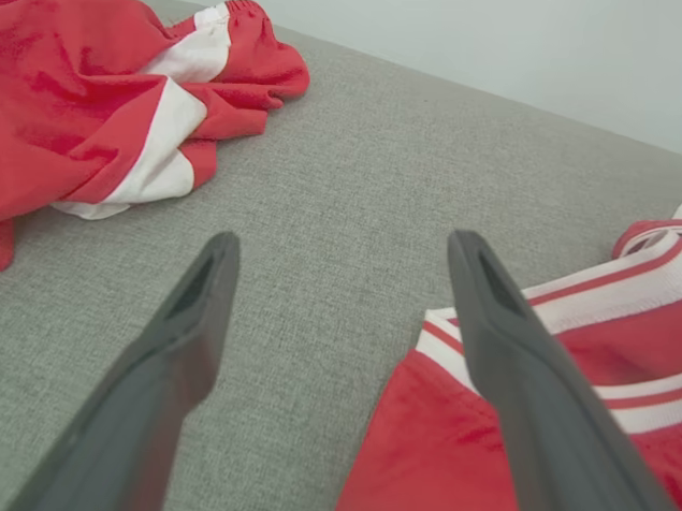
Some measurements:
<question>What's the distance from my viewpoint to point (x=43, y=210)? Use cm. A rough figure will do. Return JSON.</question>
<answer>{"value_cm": 21}</answer>
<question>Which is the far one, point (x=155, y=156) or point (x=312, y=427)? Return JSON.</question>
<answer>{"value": "point (x=155, y=156)"}</answer>
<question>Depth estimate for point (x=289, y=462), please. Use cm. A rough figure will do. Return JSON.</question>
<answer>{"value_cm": 17}</answer>
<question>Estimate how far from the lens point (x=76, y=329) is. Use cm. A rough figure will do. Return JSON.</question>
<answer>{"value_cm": 18}</answer>
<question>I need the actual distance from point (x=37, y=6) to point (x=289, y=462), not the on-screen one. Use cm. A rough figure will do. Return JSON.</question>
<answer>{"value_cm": 23}</answer>
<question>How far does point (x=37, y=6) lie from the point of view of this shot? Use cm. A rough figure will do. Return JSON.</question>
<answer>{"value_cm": 23}</answer>
